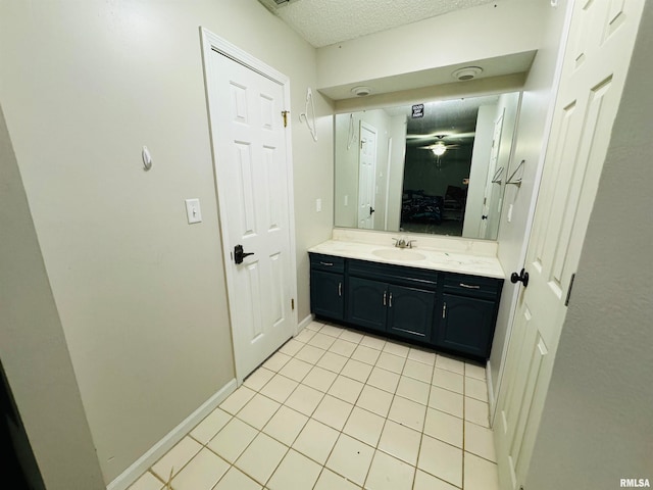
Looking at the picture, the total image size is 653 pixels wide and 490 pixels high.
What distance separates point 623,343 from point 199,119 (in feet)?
5.69

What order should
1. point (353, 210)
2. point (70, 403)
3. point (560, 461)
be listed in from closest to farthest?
point (560, 461)
point (70, 403)
point (353, 210)

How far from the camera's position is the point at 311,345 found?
2.24 metres

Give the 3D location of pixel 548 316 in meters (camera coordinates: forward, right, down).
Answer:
(0.85, 0.75, 0.24)

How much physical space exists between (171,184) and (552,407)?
165 centimetres

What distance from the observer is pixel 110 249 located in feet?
3.42

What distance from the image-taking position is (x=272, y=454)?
4.35 feet

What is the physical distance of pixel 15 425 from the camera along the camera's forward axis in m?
0.74

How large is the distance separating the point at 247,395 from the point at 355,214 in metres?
1.89

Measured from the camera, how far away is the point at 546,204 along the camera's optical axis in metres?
1.01

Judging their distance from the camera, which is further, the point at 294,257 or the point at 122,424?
the point at 294,257

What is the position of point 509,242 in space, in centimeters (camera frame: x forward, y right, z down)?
(163, 119, -2)

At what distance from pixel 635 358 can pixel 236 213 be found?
168 centimetres

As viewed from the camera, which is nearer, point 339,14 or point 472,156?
point 339,14

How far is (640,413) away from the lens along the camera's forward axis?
0.50 metres

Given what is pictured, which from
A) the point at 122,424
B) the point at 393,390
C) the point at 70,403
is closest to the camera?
the point at 70,403

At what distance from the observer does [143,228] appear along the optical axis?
1142mm

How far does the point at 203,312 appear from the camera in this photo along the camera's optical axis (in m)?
1.47

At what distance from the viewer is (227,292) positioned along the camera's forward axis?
1604mm

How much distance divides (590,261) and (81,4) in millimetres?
1742

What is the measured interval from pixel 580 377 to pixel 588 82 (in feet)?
2.72

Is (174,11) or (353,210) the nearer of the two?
(174,11)

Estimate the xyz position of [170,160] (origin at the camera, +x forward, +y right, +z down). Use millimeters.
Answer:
(1210, -750, -406)
